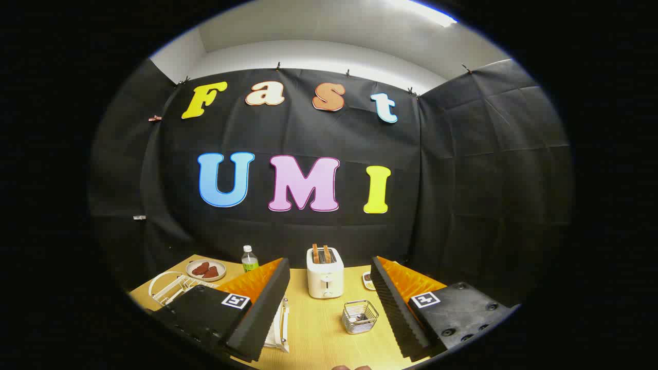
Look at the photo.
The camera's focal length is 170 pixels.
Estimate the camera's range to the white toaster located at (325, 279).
18in

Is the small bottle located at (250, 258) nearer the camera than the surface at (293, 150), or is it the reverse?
the small bottle located at (250, 258)

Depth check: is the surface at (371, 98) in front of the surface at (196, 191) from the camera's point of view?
nope

